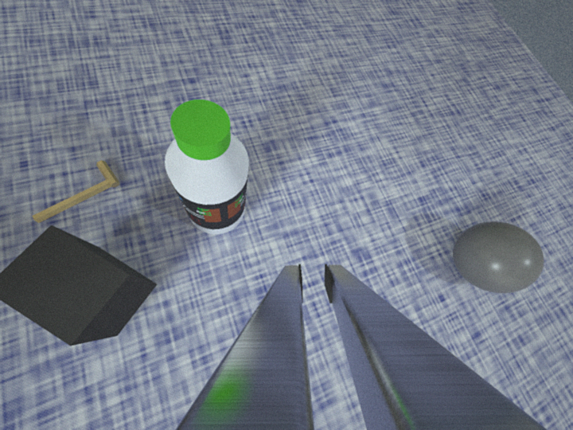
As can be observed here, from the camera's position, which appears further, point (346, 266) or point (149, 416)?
point (346, 266)

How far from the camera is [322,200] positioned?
27.2cm

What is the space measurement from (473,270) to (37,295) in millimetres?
322

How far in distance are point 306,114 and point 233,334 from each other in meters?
0.246

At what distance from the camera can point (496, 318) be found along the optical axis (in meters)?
0.262

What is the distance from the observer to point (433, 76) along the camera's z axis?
0.373 m

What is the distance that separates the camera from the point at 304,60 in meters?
0.337

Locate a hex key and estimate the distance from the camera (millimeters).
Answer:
(81, 195), 223 millimeters

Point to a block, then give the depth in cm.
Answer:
(73, 287), 15.3 cm

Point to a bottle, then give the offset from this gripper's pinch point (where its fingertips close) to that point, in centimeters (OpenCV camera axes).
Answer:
[208,166], offset (-5.7, -5.6, 2.5)

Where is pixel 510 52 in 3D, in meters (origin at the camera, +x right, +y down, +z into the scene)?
(0.369, -0.268, 0.429)

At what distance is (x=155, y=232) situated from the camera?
23.1 centimetres

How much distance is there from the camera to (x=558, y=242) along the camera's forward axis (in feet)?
1.016

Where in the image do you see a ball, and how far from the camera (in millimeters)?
(498,257), 219 millimeters

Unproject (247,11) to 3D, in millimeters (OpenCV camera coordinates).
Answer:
(-53, -273, 349)

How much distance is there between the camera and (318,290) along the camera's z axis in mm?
239

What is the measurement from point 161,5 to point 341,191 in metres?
0.322

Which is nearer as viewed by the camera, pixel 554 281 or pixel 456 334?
pixel 456 334

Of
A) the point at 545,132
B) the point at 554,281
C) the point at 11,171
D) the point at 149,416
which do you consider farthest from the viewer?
the point at 545,132

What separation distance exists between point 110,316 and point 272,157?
0.196 m

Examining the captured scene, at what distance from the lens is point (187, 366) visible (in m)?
0.201
